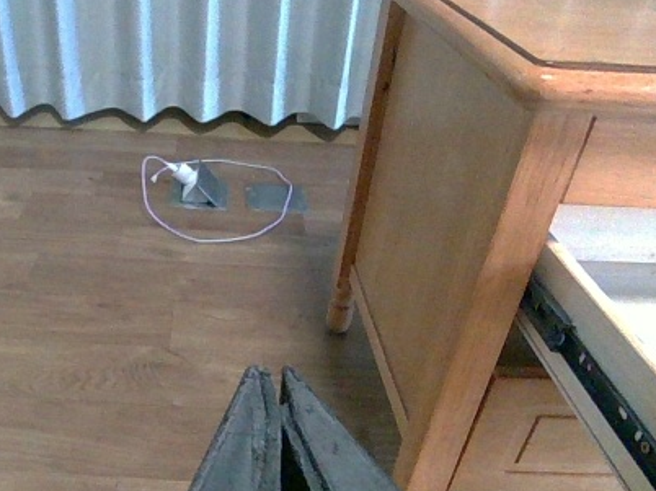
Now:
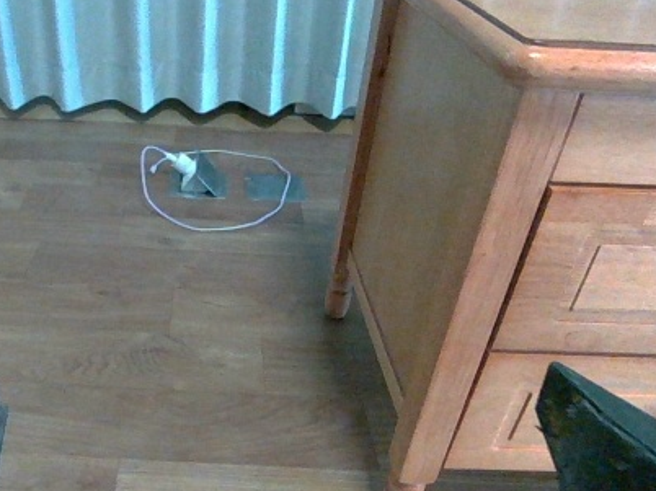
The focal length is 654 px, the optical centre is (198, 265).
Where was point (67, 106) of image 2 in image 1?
[68, 115]
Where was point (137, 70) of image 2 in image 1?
[139, 79]
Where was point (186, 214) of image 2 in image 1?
[188, 225]
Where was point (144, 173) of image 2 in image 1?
[145, 183]
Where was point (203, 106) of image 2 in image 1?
[204, 115]
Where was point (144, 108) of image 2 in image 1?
[145, 117]
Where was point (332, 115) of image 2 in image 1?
[334, 124]
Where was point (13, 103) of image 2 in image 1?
[14, 111]
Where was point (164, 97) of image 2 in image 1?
[165, 105]
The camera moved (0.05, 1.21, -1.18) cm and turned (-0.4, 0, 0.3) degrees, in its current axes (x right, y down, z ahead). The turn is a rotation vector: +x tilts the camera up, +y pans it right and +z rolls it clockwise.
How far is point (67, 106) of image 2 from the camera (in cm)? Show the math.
Match in image 1: (68, 115)
Lens distortion: small
With the camera's turn undone = (68, 115) rotated by (0.4, 0, -0.3) degrees = (67, 111)
Parallax in y = 111 - 106 = 5 px, too small to triangulate
Depth by eye ~ 157.9 cm
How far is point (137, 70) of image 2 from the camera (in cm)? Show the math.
Match in image 1: (139, 79)
Lens distortion: small
With the camera's turn undone = (139, 79) rotated by (0.4, 0, -0.3) degrees = (138, 74)
Parallax in y = 74 - 70 = 4 px, too small to triangulate
Depth by eye ~ 152.9 cm
